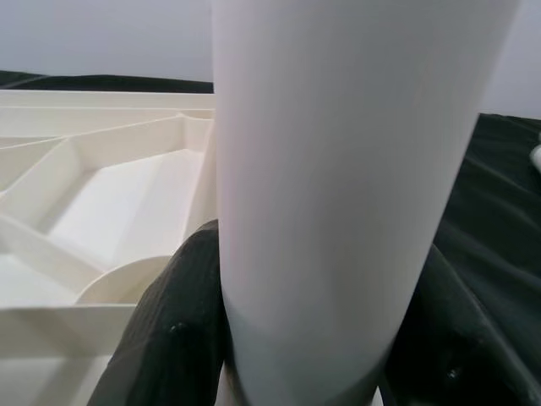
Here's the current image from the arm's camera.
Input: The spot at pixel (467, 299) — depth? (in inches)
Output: 2.3
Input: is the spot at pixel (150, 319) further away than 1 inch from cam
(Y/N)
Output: Y.
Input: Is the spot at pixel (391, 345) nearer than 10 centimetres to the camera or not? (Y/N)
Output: Y.
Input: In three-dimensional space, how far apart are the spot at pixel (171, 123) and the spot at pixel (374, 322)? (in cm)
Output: 24.6
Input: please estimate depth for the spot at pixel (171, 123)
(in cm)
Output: 26.9
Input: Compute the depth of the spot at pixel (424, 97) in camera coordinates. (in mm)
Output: 46
